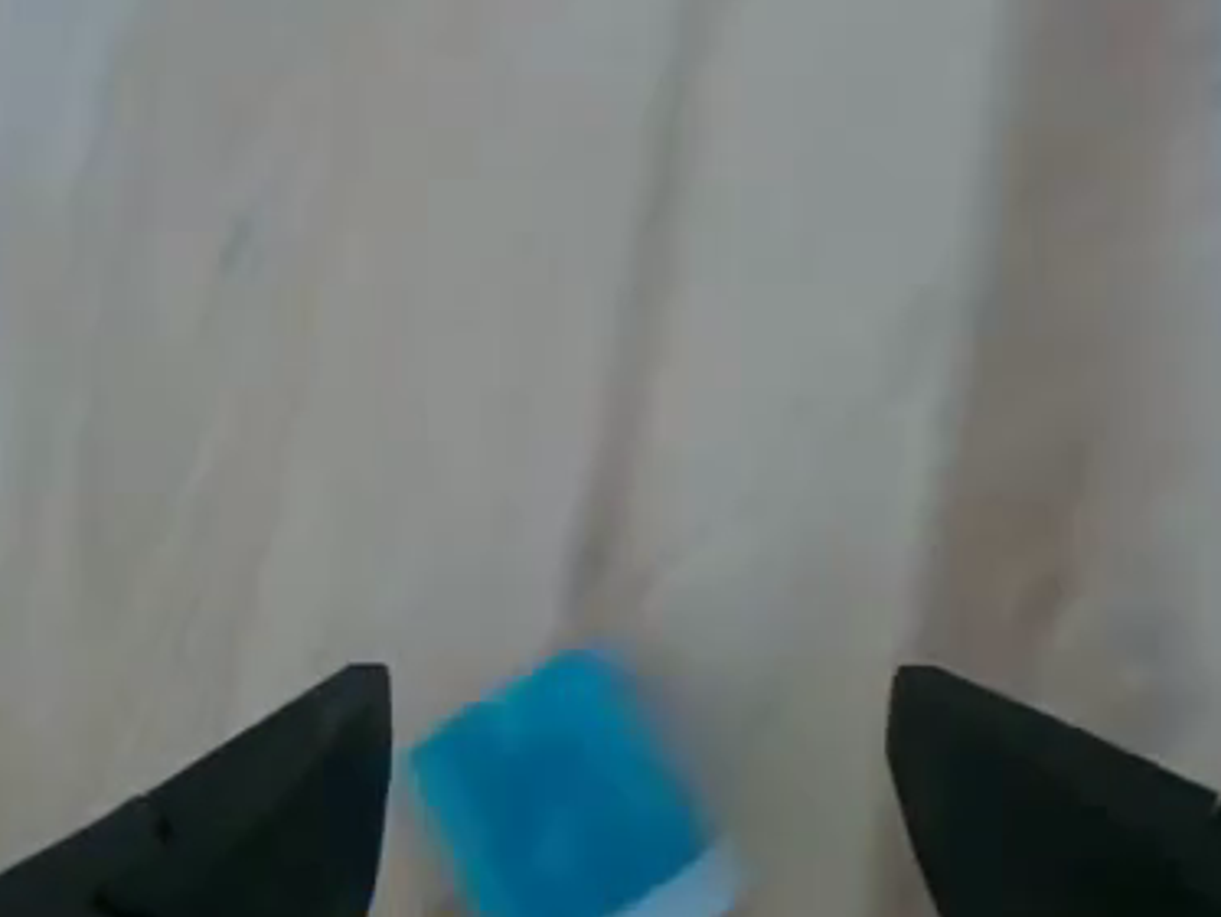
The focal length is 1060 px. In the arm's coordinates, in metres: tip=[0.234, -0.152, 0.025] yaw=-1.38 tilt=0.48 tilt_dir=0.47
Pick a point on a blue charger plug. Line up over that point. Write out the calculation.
Blue charger plug: pixel (566, 823)
Going straight down, the gripper lands at: (644, 695)
Offset right in the picture ≈ -0.009 m
Offset up in the picture ≈ -0.013 m
Picture right, in the arm's axes = (cos(yaw), sin(yaw)) = (cos(-1.38), sin(-1.38)) = (0.190, -0.982)
Picture up, in the arm's axes = (-sin(yaw), cos(yaw)) = (0.982, 0.190)
Move = offset right × picture right + offset up × picture up = -0.009 × (0.190, -0.982) + (-0.013) × (0.982, 0.190) = (-0.014, 0.006) m
Goal = tip + move = (0.234, -0.152) + (-0.014, 0.006) = (0.220, -0.146) m
Length of the move = √((-0.014)² + 0.006²) = 0.015 m
Lined up already (within 0.02 m)? 0.015 < 0.02, so yes
